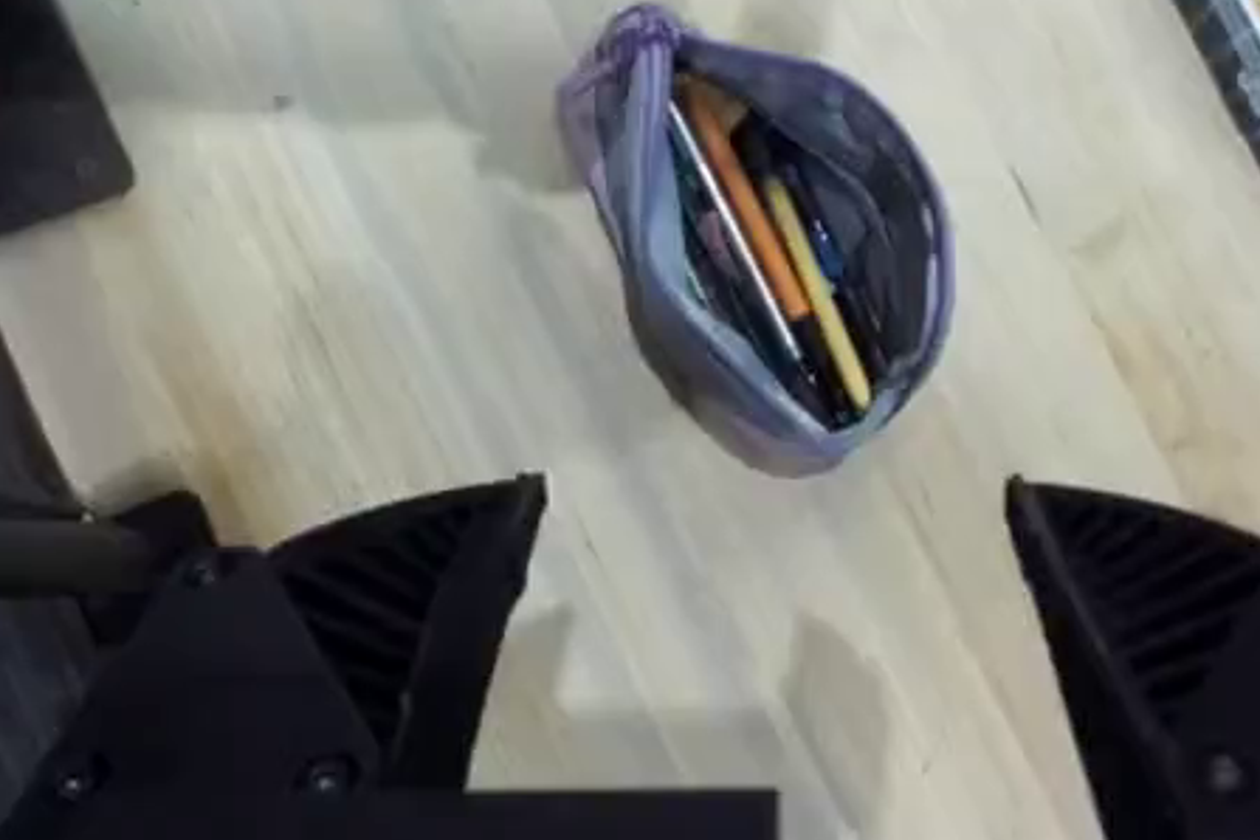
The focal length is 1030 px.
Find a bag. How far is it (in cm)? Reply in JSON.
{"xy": [875, 193], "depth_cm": 43.6}
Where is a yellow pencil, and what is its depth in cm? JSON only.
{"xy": [787, 221], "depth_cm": 46.3}
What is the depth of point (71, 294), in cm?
42.7
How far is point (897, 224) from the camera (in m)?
0.427
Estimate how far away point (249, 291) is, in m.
0.442
